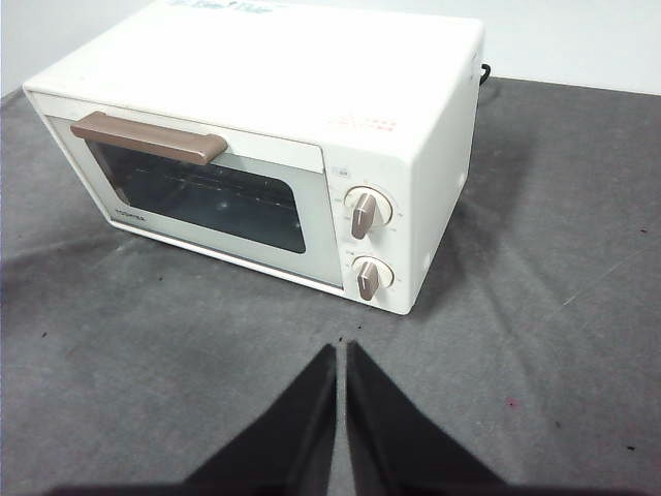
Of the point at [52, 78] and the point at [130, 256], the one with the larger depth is the point at [130, 256].
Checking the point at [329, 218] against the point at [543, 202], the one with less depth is the point at [329, 218].
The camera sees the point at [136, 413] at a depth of forty-one centimetres.
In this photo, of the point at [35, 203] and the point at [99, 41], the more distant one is the point at [35, 203].
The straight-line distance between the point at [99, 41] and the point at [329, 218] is thirty centimetres.
